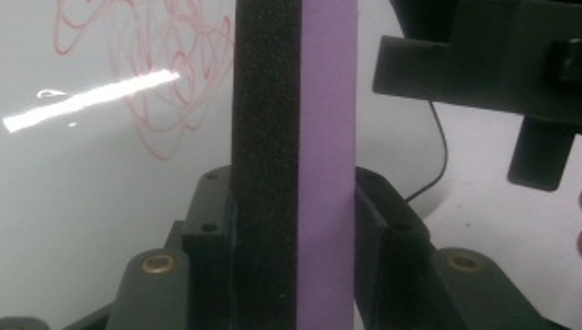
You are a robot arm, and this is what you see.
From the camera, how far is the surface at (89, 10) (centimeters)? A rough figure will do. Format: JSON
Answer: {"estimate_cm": 17}
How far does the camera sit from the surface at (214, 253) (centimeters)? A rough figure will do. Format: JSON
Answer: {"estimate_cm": 7}
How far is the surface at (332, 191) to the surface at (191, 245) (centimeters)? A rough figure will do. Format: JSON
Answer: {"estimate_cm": 3}
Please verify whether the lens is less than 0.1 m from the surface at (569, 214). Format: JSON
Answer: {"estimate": false}
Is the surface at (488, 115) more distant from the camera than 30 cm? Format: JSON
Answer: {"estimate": true}
